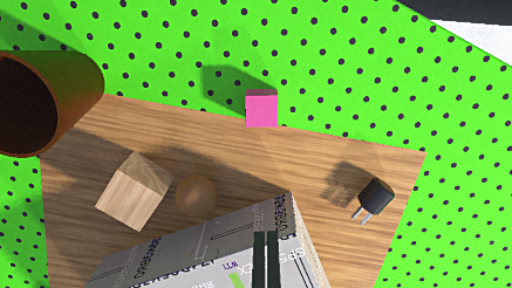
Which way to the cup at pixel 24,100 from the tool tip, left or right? Left
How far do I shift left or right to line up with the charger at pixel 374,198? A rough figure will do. Right by 11 cm
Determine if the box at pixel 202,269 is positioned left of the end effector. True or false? True
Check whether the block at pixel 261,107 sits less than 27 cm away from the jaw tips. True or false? True
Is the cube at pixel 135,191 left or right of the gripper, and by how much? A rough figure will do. Left by 12 cm
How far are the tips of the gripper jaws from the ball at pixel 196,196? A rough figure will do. 22 cm
